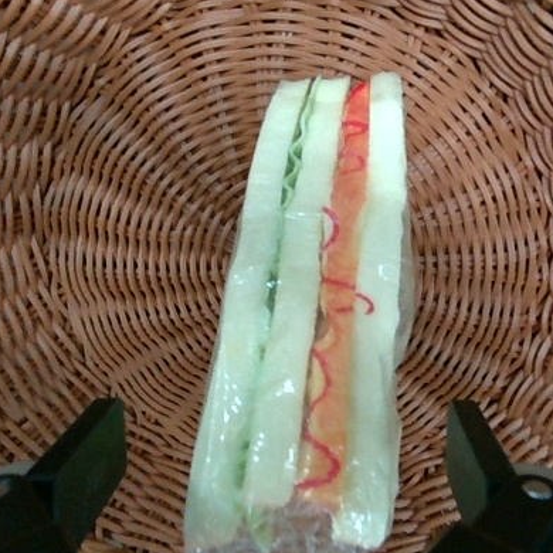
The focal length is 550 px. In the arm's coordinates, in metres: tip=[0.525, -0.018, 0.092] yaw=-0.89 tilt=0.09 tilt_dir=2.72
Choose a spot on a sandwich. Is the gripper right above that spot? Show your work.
Sandwich: at (308, 339)
Going straight down, the gripper lands at: (290, 407)
Offset right in the picture: about 0.007 m
Offset up in the picture: about 0.026 m
Picture right, in the arm's axes = (cos(yaw), sin(yaw)) = (cos(-0.89), sin(-0.89)) = (0.629, -0.777)
Picture up, in the arm's axes = (-sin(yaw), cos(yaw)) = (0.777, 0.629)
Move = offset right * picture right + offset up * picture up = 0.007 * (0.629, -0.777) + 0.026 * (0.777, 0.629) = (0.025, 0.011) m
Goal = tip + move = (0.525, -0.018) + (0.025, 0.011) = (0.550, -0.007) m
Length of the move = sqrt(0.025^2 + 0.011^2) = 0.027 m
Lined up (within 0.02 m)? 0.027 >= 0.02, so no
